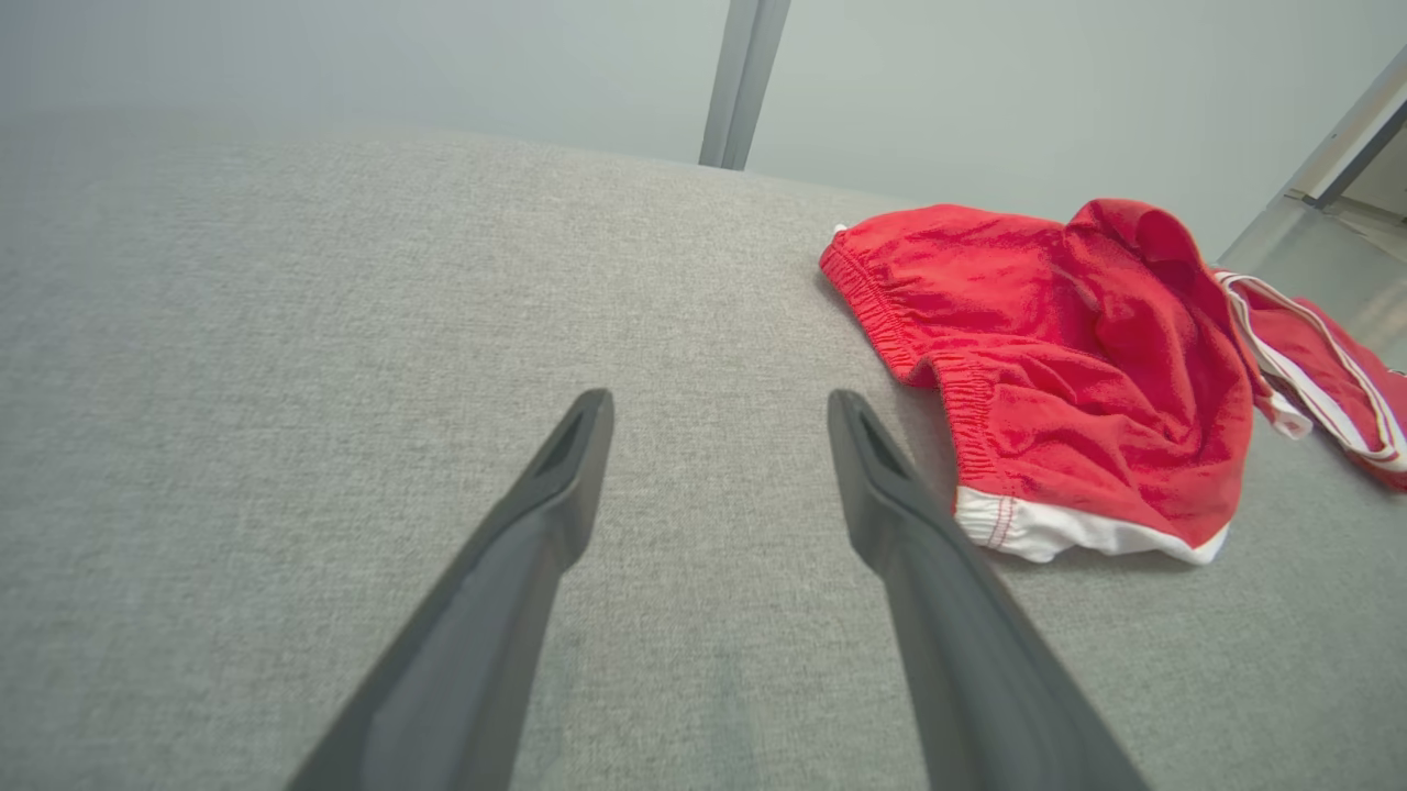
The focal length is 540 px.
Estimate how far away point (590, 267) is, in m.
0.266
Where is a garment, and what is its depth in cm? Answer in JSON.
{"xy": [1062, 322], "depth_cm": 27.2}
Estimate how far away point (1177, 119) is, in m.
0.775
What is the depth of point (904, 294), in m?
0.269
